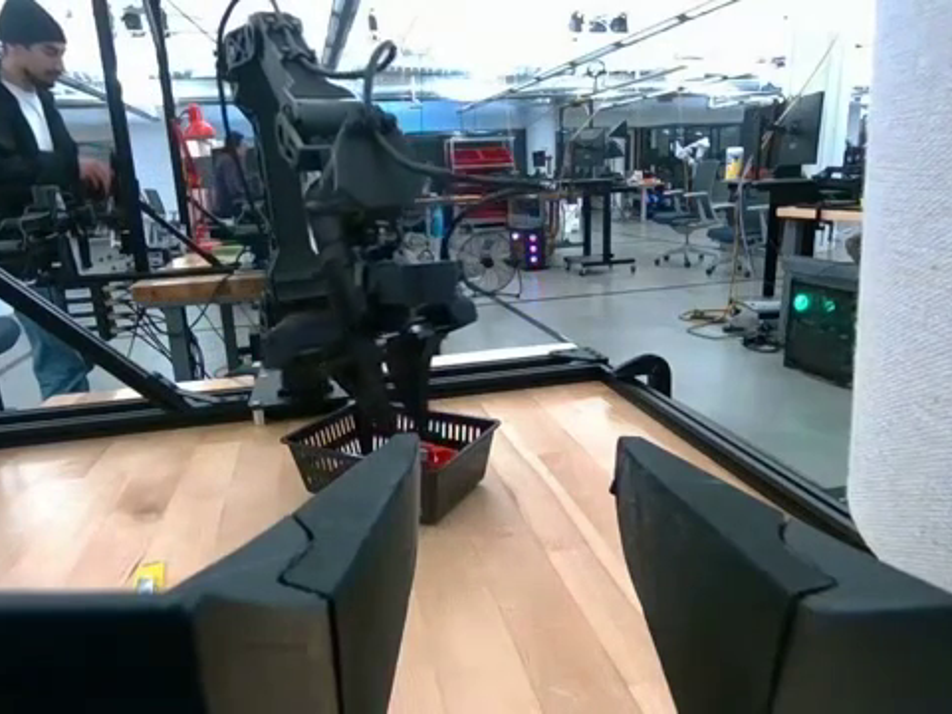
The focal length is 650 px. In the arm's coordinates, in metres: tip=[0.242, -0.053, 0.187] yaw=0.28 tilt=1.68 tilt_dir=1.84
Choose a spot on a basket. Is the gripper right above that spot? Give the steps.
Basket: pixel (447, 486)
Spot straight below the gripper: below the image
Error right in the image ≈ -0.033 m
Error up in the image ≈ 0.361 m
Image right, in the arm's axes = (cos(yaw), sin(yaw)) = (cos(0.28), sin(0.28)) = (0.961, 0.276)
Image up, in the arm's axes = (-sin(yaw), cos(yaw)) = (-0.276, 0.961)
Move = error right · image right + error up · image up = -0.033 · (0.961, 0.276) + 0.361 · (-0.276, 0.961) = (-0.131, 0.338) m
New position = tip + move = (0.242, -0.053) + (-0.131, 0.338) = (0.111, 0.285) m
Distance to move = √((-0.131)² + 0.338²) = 0.362 m
Lined up (within 0.02 m)? 0.362 ≥ 0.02, so no
